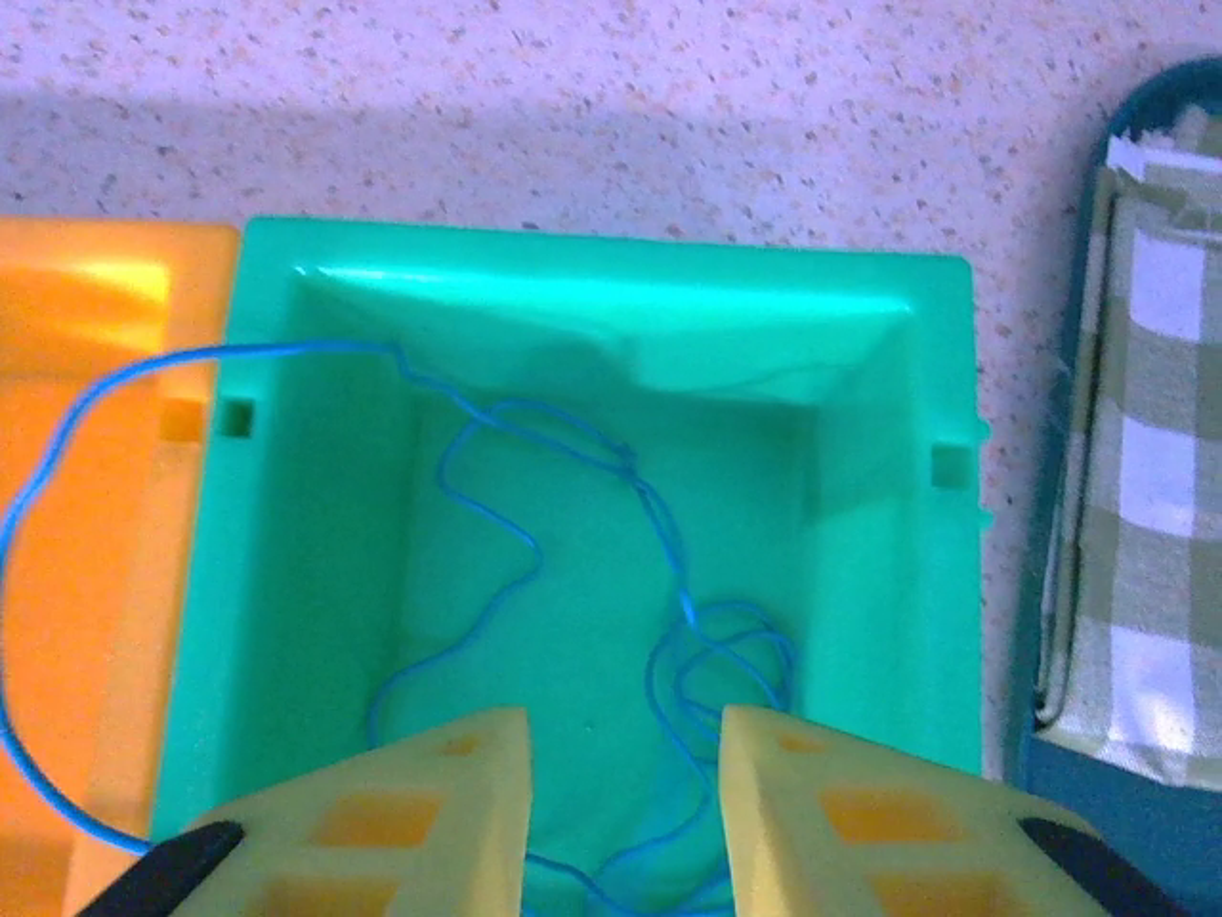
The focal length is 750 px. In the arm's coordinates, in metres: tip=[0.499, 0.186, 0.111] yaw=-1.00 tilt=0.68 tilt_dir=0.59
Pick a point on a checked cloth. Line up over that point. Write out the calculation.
Checked cloth: pixel (1146, 516)
Spot straight below the gripper: (630, 690)
Gap right in the picture ≈ 0.124 m
Gap up in the picture ≈ 0.039 m
Picture right, in the arm's axes = (cos(yaw), sin(yaw)) = (cos(-1.00), sin(-1.00)) = (0.540, -0.841)
Picture up, in the arm's axes = (-sin(yaw), cos(yaw)) = (0.841, 0.540)
Move = gap right × picture right + gap up × picture up = 0.124 × (0.540, -0.841) + 0.039 × (0.841, 0.540) = (0.100, -0.083) m
Goal = tip + move = (0.499, 0.186) + (0.100, -0.083) = (0.599, 0.103) m
Length of the move = √(0.100² + (-0.083)²) = 0.130 m
Lined up to begin with (within 0.02 m)? 0.130 ≥ 0.02, so no
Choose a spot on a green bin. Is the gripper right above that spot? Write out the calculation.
Green bin: pixel (573, 258)
Spot straight below the gripper: (630, 690)
Gap right in the picture ≈ -0.007 m
Gap up in the picture ≈ 0.072 m
Picture right, in the arm's axes = (cos(yaw), sin(yaw)) = (cos(-1.00), sin(-1.00)) = (0.540, -0.841)
Picture up, in the arm's axes = (-sin(yaw), cos(yaw)) = (0.841, 0.540)
Move = gap right × picture right + gap up × picture up = -0.007 × (0.540, -0.841) + 0.072 × (0.841, 0.540) = (0.057, 0.045) m
Goal = tip + move = (0.499, 0.186) + (0.057, 0.045) = (0.556, 0.231) m
Length of the move = √(0.057² + 0.045²) = 0.073 m
Lined up (within 0.02 m)? 0.073 ≥ 0.02, so no
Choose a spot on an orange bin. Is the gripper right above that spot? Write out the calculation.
Orange bin: pixel (96, 497)
Spot straight below the gripper: (630, 690)
Gap right in the picture ≈ -0.139 m
Gap up in the picture ≈ 0.049 m
Picture right, in the arm's axes = (cos(yaw), sin(yaw)) = (cos(-1.00), sin(-1.00)) = (0.540, -0.841)
Picture up, in the arm's axes = (-sin(yaw), cos(yaw)) = (0.841, 0.540)
Move = gap right × picture right + gap up × picture up = -0.139 × (0.540, -0.841) + 0.049 × (0.841, 0.540) = (-0.034, 0.143) m
Goal = tip + move = (0.499, 0.186) + (-0.034, 0.143) = (0.465, 0.329) m
Length of the move = √((-0.034)² + 0.143²) = 0.147 m
Lined up (within 0.02 m)? 0.147 ≥ 0.02, so no
